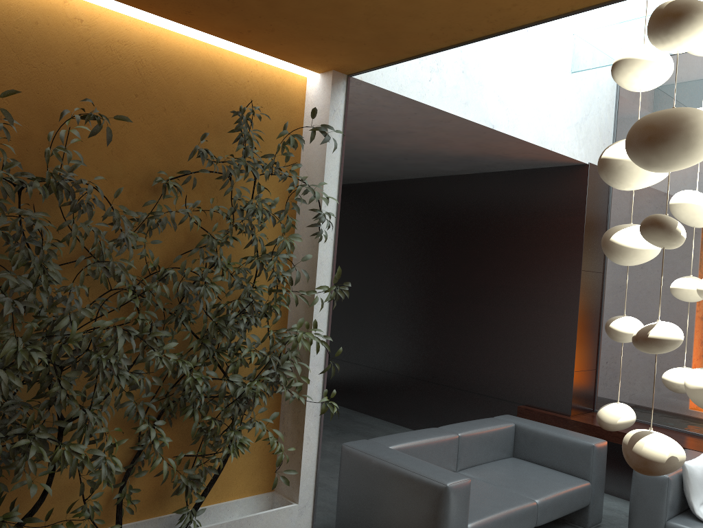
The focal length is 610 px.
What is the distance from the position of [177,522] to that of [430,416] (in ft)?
13.5

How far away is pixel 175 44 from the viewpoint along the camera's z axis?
128 inches

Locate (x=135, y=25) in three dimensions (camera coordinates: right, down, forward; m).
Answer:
(-1.10, -1.21, 3.10)

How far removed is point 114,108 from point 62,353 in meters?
1.23

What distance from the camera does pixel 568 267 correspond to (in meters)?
5.86

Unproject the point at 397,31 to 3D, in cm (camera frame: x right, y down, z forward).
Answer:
(23, -115, 300)

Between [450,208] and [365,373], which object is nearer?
[450,208]

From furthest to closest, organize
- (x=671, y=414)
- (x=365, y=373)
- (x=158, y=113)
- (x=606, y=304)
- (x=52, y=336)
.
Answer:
(x=365, y=373), (x=606, y=304), (x=671, y=414), (x=158, y=113), (x=52, y=336)

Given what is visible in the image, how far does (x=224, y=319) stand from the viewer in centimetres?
322

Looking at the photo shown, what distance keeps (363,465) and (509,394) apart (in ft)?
9.30

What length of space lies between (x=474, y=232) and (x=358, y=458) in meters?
3.48

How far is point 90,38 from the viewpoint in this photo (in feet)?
9.70

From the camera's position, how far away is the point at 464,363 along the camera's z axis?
22.0 ft

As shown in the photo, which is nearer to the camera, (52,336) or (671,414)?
(52,336)

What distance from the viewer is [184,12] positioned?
9.75 ft

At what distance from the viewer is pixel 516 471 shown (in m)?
4.60

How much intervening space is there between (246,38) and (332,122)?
2.31 feet

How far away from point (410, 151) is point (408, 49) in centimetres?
264

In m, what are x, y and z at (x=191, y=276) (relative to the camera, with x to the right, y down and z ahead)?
(-0.82, 0.07, 3.13)

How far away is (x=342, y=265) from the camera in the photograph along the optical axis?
8304 mm

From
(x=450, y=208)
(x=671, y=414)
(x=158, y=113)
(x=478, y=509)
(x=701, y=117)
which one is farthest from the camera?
(x=450, y=208)

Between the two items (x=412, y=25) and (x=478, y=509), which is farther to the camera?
(x=478, y=509)

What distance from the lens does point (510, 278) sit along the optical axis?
633 centimetres
